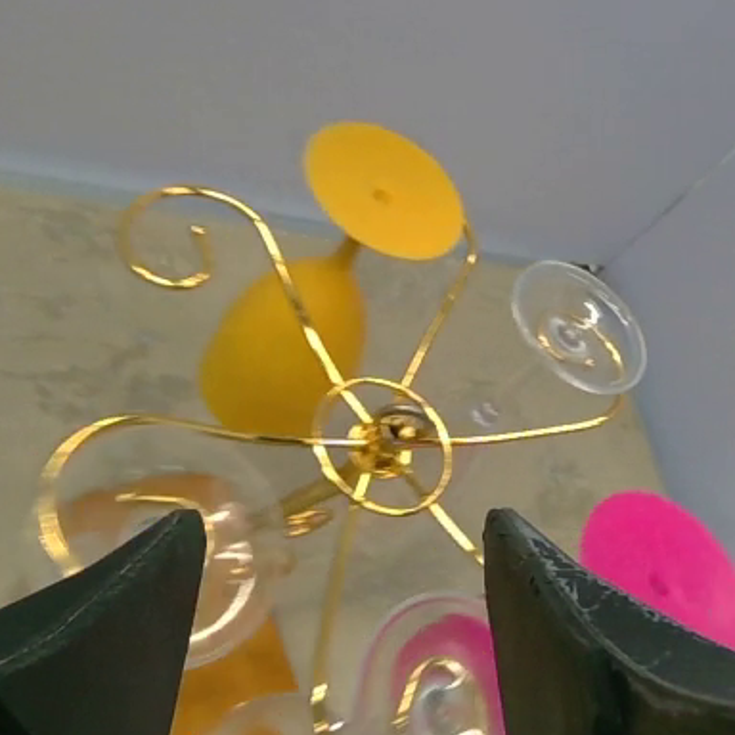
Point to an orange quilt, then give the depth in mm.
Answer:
Not in frame.
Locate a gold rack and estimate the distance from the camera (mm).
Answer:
(379,441), 275 millimetres
